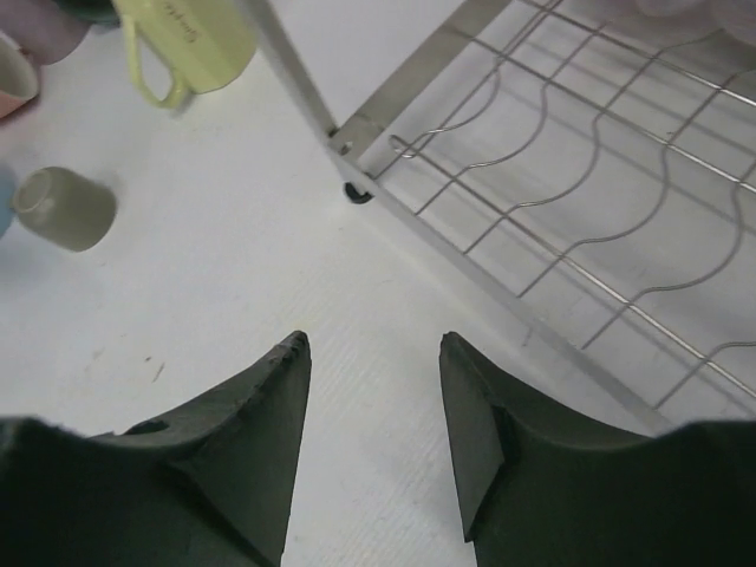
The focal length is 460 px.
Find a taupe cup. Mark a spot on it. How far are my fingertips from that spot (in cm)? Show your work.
Where the fingertips would meet: pixel (375, 341), depth ≈ 14.9 cm
Taupe cup: pixel (64, 207), depth ≈ 37.8 cm
Ahead = object depth - fingertip depth = 37.8 - 14.9 = 22.9 cm
Right of the fingertips ≈ -26.0 cm
Down from the fingertips ≈ -8.4 cm
Total distance = √(ahead² + right² + down²) = √(22.9² + (-26.0)² + (-8.4)²) = 35.7 cm
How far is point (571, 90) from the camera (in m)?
0.311
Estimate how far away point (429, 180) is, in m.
0.324
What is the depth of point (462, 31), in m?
0.284
